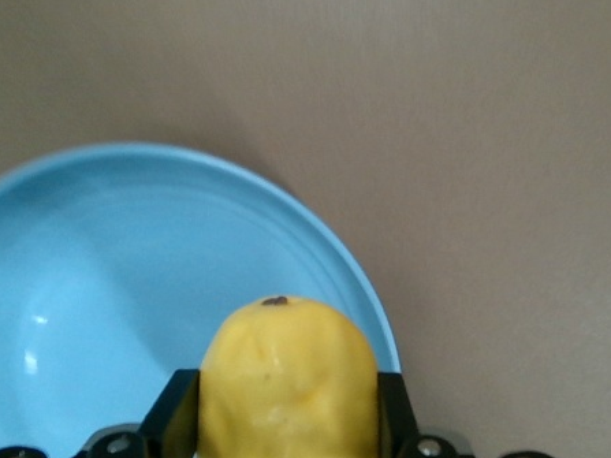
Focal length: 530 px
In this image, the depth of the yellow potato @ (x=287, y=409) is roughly 136 millimetres.
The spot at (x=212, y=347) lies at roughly 155 millimetres from the camera.
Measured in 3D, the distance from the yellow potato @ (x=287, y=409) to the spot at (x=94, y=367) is 125 millimetres.
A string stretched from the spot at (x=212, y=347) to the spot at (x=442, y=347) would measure 110 millimetres.
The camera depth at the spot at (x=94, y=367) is 227 millimetres.
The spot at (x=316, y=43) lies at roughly 205 millimetres from the camera.
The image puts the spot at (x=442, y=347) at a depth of 224 millimetres.
